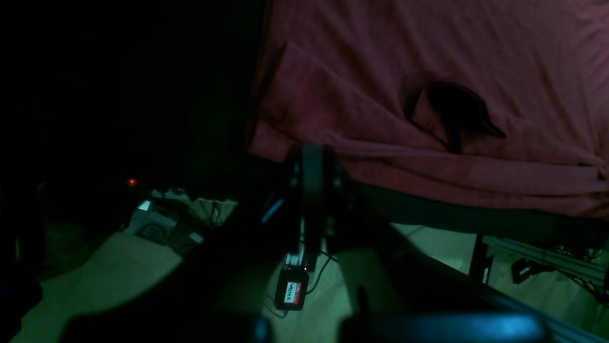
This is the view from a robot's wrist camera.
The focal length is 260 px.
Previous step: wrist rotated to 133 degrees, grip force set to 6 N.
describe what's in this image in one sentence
A dark blurred gripper points at a crumpled reddish piece of fabric on a black surface, with some small devices and cables on the pale floor below.
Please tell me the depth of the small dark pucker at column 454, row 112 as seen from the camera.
19.8 cm
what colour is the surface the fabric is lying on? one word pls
Black
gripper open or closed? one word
Closed
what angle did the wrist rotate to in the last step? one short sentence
The wrist rotated to 133 degrees.
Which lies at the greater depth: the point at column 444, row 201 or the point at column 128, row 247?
The point at column 128, row 247
